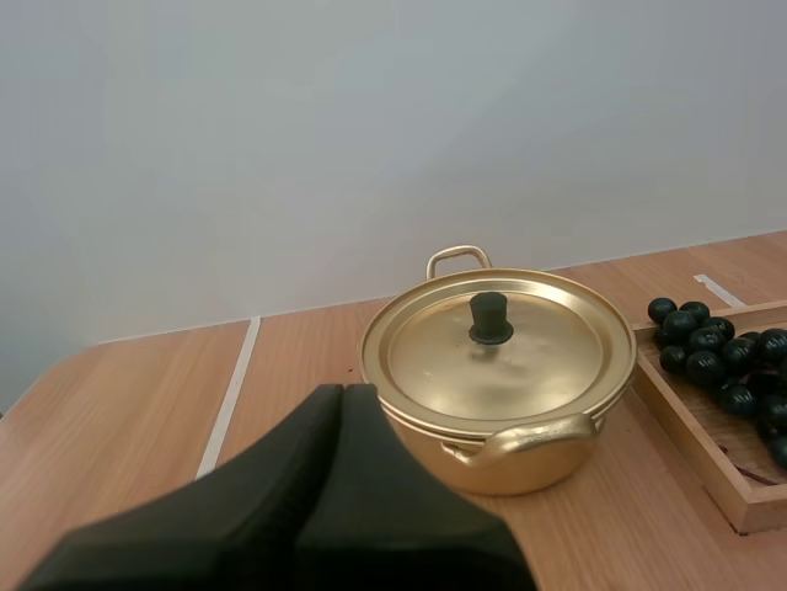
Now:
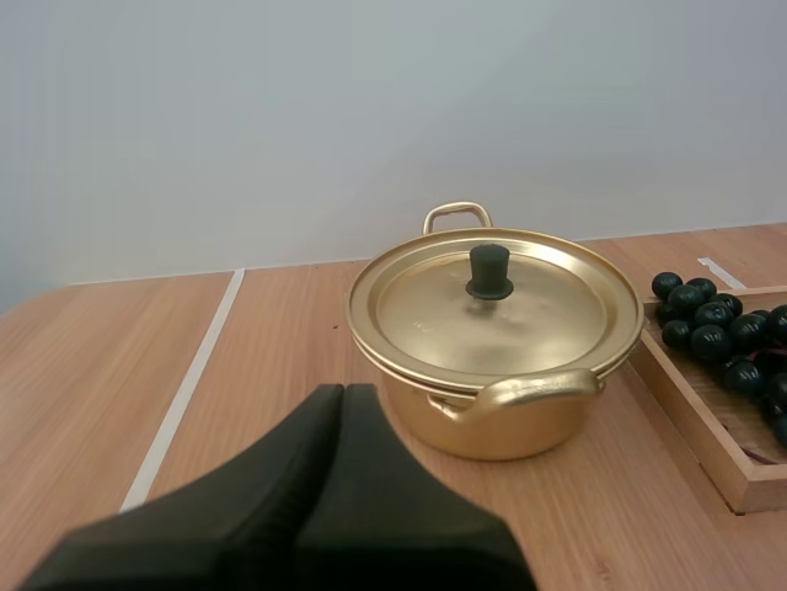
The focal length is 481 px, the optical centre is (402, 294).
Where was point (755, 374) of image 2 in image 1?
[749, 397]
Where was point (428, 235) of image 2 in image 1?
[431, 280]
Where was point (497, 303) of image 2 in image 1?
[499, 347]
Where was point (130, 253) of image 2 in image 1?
[153, 309]
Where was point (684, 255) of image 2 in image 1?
[681, 273]
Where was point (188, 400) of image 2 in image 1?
[218, 453]
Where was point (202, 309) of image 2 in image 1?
[223, 360]
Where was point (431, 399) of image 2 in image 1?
[443, 445]
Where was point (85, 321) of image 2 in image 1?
[115, 380]
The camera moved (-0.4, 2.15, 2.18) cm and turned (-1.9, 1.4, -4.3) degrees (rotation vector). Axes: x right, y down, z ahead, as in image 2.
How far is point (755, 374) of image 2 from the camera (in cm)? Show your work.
Same point in image 1: (749, 397)
Lens distortion: small
Without the rotation = (749, 397) rotated by (1.9, -1.4, 4.3) degrees = (721, 403)
Shift in x = 721 - 755 = -34 px
Pixels from centre = 721 - 402 = 319 px
Depth = (focal length * move right - pixels from centre * move ahead) / shift = (481 * (-0.4) - 319 * 2.18) / (-34) = (-192.4 - 695.42) / (-34) = -887.82 / (-34) = 26.1 cm
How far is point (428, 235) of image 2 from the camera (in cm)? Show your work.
Same point in image 1: (431, 280)
Lens distortion: small
Without the rotation = (431, 280) rotated by (1.9, -1.4, 4.3) degrees = (421, 266)
Shift in y = 266 - 235 = 31 px
Pixels from centre = 266 - 294 = -28 px
Depth = (focal length * move down - pixels from centre * move ahead) / shift = (481 * 2.15 - (-28) * 2.18) / 31 = (1034.15 - (-61.04)) / 31 = 1095.19 / 31 = 35.3 cm
